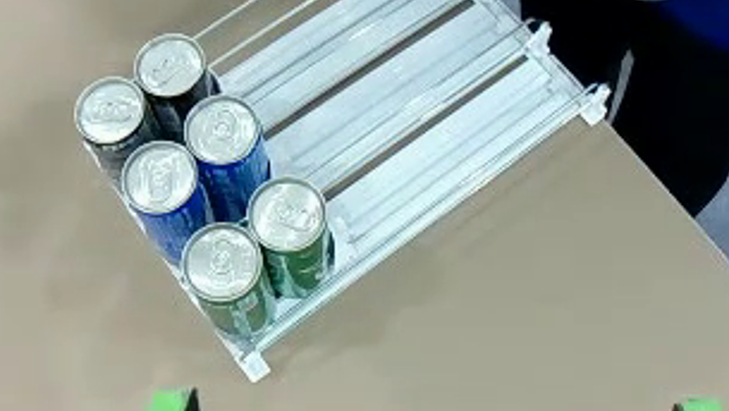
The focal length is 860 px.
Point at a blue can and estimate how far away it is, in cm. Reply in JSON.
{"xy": [163, 192], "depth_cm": 54.5}
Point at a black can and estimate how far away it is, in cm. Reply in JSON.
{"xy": [173, 77], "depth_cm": 59.3}
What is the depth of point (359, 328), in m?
0.66
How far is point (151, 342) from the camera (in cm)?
64.7
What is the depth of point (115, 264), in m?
0.67
